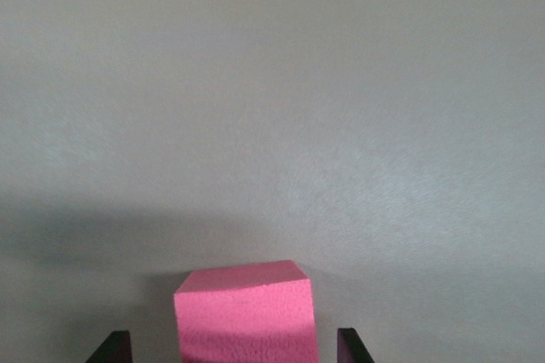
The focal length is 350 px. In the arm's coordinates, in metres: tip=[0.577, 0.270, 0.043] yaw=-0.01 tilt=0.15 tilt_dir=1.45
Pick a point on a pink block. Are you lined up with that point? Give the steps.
Pink block: at (247, 331)
Going straight down, the gripper lands at: (235, 333)
Offset right in the picture ≈ 0.006 m
Offset up in the picture ≈ 0.005 m
Picture right, in the arm's axes = (cos(yaw), sin(yaw)) = (cos(-0.01), sin(-0.01)) = (1.000, -0.010)
Picture up, in the arm's axes = (-sin(yaw), cos(yaw)) = (0.010, 1.000)
Move = offset right × picture right + offset up × picture up = 0.006 × (1.000, -0.010) + 0.005 × (0.010, 1.000) = (0.006, 0.005) m
Goal = tip + move = (0.577, 0.270) + (0.006, 0.005) = (0.583, 0.275) m
Length of the move = √(0.006² + 0.005²) = 0.008 m
Lined up (within 0.02 m)? 0.008 < 0.02, so yes
